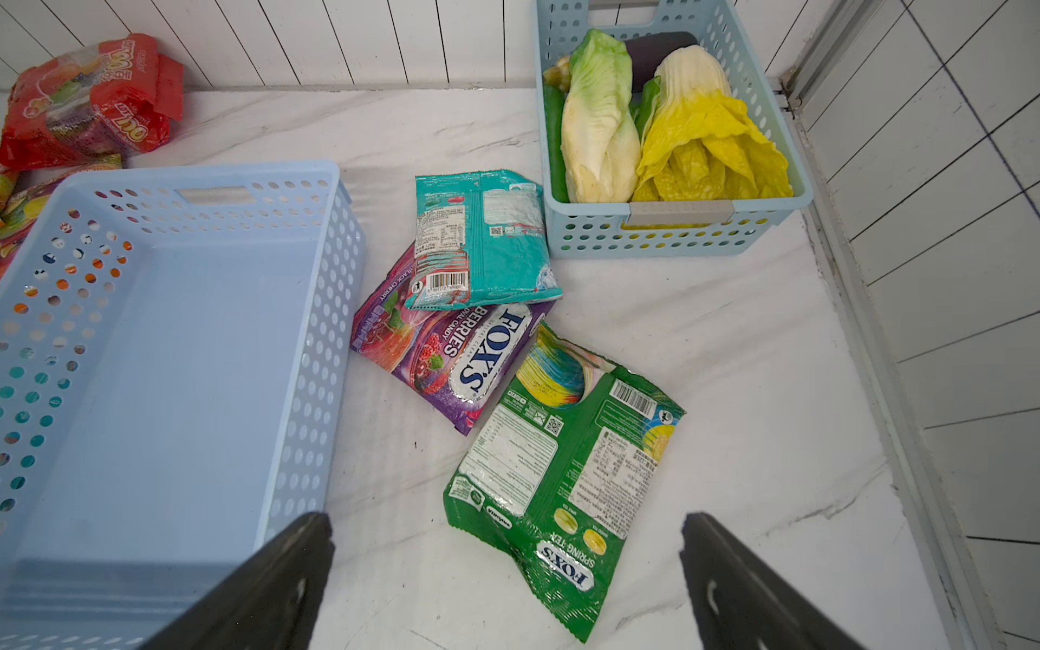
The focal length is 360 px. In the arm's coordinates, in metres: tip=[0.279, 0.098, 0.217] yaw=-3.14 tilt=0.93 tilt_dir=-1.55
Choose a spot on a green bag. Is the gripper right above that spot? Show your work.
Green bag: at (562, 472)
Going straight down, the gripper lands at: (512, 525)
Gap right in the image ≈ 0.037 m
Gap up in the image ≈ 0.034 m
Image right, in the arm's axes = (cos(yaw), sin(yaw)) = (cos(-3.14), sin(-3.14)) = (-1.000, -0.002)
Image up, in the arm's axes = (-sin(yaw), cos(yaw)) = (0.002, -1.000)
Move = gap right * image right + gap up * image up = 0.037 * (-1.000, -0.002) + 0.034 * (0.002, -1.000) = (-0.037, -0.034) m
New position = tip + move = (0.279, 0.098) + (-0.037, -0.034) = (0.242, 0.064) m
Length of the move = sqrt((-0.037)^2 + (-0.034)^2) = 0.050 m
Lined up (within 0.02 m)? 0.050 >= 0.02, so no
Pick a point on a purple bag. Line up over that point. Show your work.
Purple bag: at (450, 353)
Going straight down, the gripper lands at: (512, 525)
Gap right in the image ≈ -0.053 m
Gap up in the image ≈ 0.121 m
Image right, in the arm's axes = (cos(yaw), sin(yaw)) = (cos(-3.14), sin(-3.14)) = (-1.000, -0.002)
Image up, in the arm's axes = (-sin(yaw), cos(yaw)) = (0.002, -1.000)
Move = gap right * image right + gap up * image up = -0.053 * (-1.000, -0.002) + 0.121 * (0.002, -1.000) = (0.053, -0.121) m
New position = tip + move = (0.279, 0.098) + (0.053, -0.121) = (0.332, -0.023) m
Length of the move = sqrt(0.053^2 + (-0.121)^2) = 0.132 m
Lined up already (within 0.02 m)? 0.132 >= 0.02, so no
